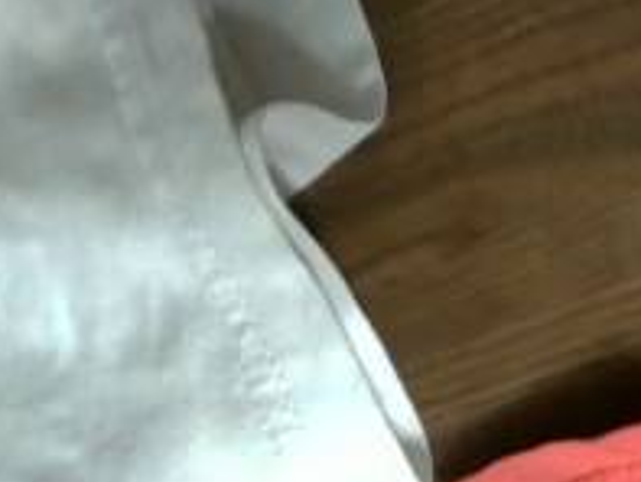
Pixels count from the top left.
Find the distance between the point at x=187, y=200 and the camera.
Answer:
about 0.171 m
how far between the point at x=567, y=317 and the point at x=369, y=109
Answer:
about 0.049 m
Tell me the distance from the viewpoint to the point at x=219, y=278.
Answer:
about 0.171 m
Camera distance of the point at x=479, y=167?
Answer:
about 0.176 m
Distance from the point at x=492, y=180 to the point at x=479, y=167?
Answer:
about 0.003 m
